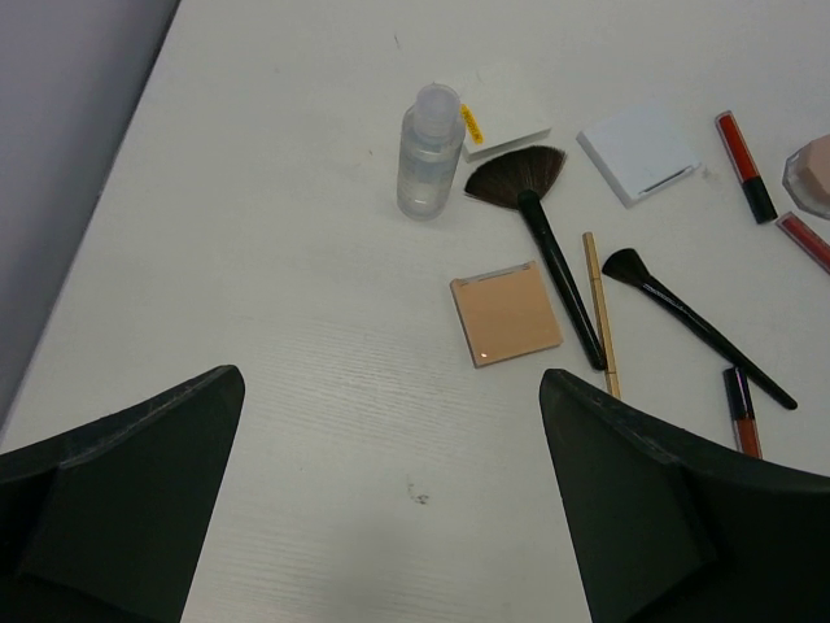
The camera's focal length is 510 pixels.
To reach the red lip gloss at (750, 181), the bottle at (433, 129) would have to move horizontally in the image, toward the right.
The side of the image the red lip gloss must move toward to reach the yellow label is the left.
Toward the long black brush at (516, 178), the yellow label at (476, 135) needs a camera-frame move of 3.1 centimeters to the right, 3.6 centimeters down and 0.6 centimeters back.
